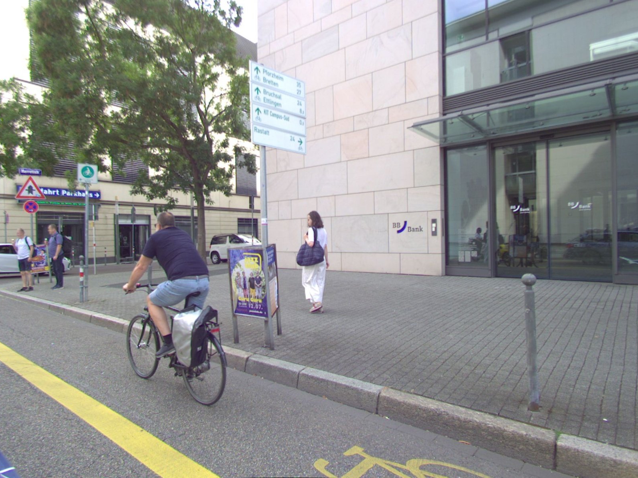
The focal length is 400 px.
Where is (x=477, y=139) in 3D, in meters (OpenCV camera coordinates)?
(3.87, -2.38, 10.10)

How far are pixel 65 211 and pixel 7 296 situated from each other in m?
16.0

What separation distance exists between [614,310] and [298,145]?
529cm

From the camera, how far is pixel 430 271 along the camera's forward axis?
10.9 metres

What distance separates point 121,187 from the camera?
27.7 meters

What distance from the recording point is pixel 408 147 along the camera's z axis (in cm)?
1116

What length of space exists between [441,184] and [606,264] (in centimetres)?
390

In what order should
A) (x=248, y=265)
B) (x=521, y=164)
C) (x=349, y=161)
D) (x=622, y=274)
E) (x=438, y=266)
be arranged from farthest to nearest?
(x=521, y=164) → (x=349, y=161) → (x=438, y=266) → (x=622, y=274) → (x=248, y=265)

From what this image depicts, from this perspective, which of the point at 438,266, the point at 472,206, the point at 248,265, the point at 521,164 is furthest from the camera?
the point at 472,206

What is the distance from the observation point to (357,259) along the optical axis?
12.1m

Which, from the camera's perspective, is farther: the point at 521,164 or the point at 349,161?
the point at 521,164

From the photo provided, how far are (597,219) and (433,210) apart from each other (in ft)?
11.4

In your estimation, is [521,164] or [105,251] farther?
[105,251]

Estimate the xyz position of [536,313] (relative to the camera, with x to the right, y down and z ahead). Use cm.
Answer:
(323, 108, 621)

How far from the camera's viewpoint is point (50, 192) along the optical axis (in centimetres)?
2358

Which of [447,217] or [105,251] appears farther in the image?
[105,251]

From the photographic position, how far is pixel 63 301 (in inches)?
354

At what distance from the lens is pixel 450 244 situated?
11.1m

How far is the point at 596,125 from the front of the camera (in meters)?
8.94

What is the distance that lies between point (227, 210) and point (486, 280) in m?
30.1

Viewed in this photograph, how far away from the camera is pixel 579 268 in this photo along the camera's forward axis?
30.7ft

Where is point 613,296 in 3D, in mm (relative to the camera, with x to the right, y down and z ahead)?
(5098, 966, 7319)

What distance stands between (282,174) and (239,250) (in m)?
9.27
